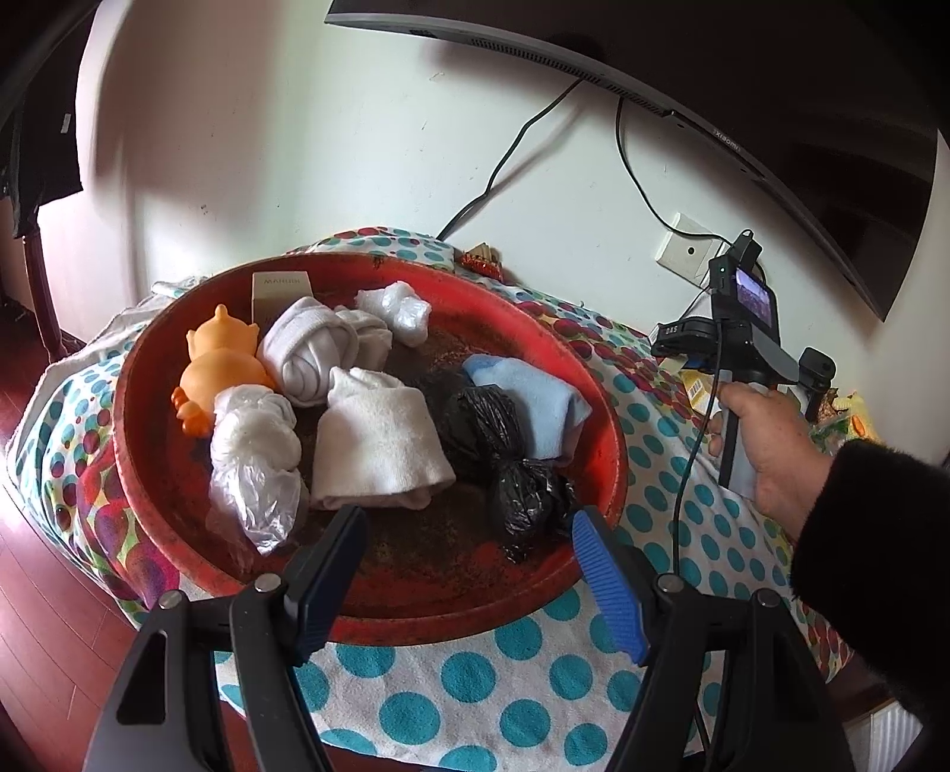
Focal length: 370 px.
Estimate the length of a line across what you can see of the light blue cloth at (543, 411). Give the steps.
Actual size ≈ 8.3 cm
Opposite edges: (503, 357), (573, 452)
Size in pixels = √((573 - 503)² + (452 - 357)²) = 118 px
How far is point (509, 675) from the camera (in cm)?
13.3
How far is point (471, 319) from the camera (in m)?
0.349
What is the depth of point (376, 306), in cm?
27.6
